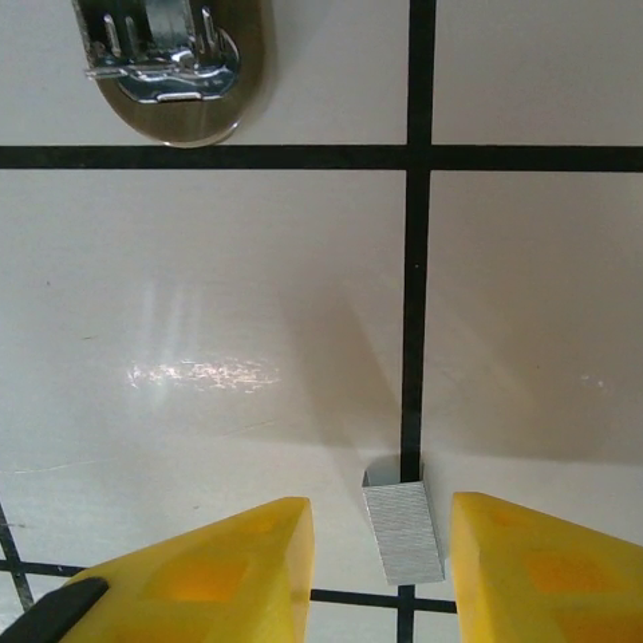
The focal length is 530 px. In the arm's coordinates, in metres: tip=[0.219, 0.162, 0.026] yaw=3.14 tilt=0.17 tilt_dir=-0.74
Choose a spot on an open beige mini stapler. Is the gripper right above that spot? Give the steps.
Open beige mini stapler: pixel (174, 60)
Spot straight below the gripper: (389, 463)
Offset right in the image ≈ -0.028 m
Offset up in the image ≈ 0.075 m
Image right, in the arm's axes = (cos(yaw), sin(yaw)) = (cos(3.14), sin(3.14)) = (-1.000, 0.002)
Image up, in the arm's axes = (-sin(yaw), cos(yaw)) = (-0.002, -1.000)
Move = offset right × image right + offset up × image up = -0.028 × (-1.000, 0.002) + 0.075 × (-0.002, -1.000) = (0.028, -0.075) m
Target = tip + move = (0.219, 0.162) + (0.028, -0.075) = (0.247, 0.087) m
Length of the move = √(0.028² + (-0.075)²) = 0.080 m
Lined up (within 0.02 m)? 0.080 ≥ 0.02, so no
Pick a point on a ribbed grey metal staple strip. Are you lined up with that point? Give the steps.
Ribbed grey metal staple strip: pixel (402, 533)
Spot straight below the gripper: (389, 463)
Offset right in the image ≈ 0.003 m
Offset up in the image ≈ -0.017 m
Image right, in the arm's axes = (cos(yaw), sin(yaw)) = (cos(3.14), sin(3.14)) = (-1.000, 0.002)
Image up, in the arm's axes = (-sin(yaw), cos(yaw)) = (-0.002, -1.000)
Move = offset right × image right + offset up × image up = 0.003 × (-1.000, 0.002) + (-0.017) × (-0.002, -1.000) = (-0.003, 0.017) m
Target = tip + move = (0.219, 0.162) + (-0.003, 0.017) = (0.216, 0.179) m
Length of the move = √((-0.003)² + 0.017²) = 0.017 m
Lined up (within 0.02 m)? 0.017 < 0.02, so yes
